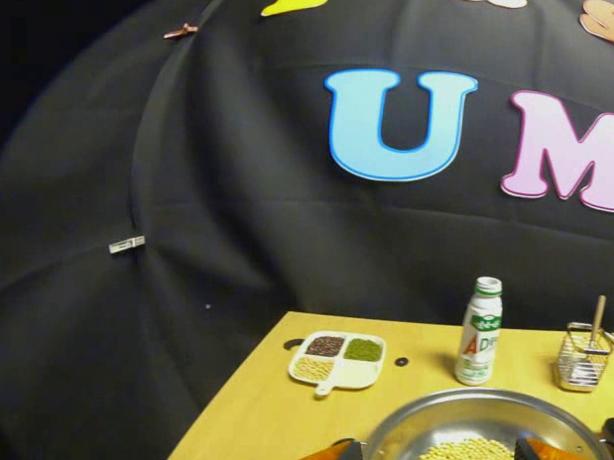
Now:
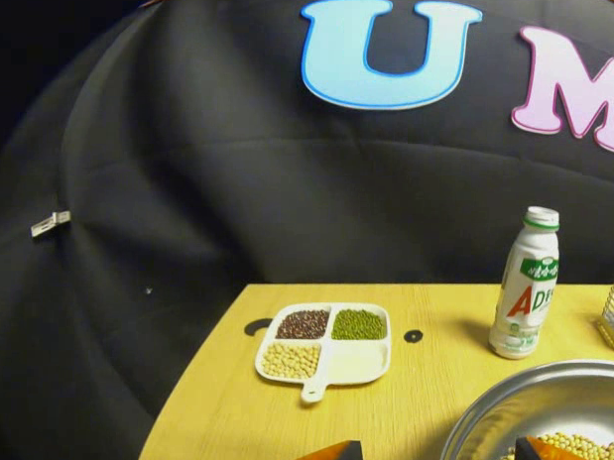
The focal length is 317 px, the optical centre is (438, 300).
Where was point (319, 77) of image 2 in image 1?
[344, 151]
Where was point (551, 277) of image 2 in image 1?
[493, 328]
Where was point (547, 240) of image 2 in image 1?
[489, 302]
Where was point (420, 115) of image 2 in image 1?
[424, 184]
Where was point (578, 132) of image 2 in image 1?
[564, 194]
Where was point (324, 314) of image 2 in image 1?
[341, 340]
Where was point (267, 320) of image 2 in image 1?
[300, 340]
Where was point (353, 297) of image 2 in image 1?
[364, 330]
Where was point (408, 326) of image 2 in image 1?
[399, 354]
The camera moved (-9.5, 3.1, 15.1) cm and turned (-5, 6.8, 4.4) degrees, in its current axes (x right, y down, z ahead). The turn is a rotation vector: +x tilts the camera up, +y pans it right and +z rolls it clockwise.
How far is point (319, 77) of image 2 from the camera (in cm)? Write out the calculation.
In image 1: (344, 151)
Lens distortion: too large to triangulate
Depth ≈ 36.6 cm
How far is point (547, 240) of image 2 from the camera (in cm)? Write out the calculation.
In image 1: (489, 302)
Lens distortion: too large to triangulate
Depth ≈ 31.6 cm
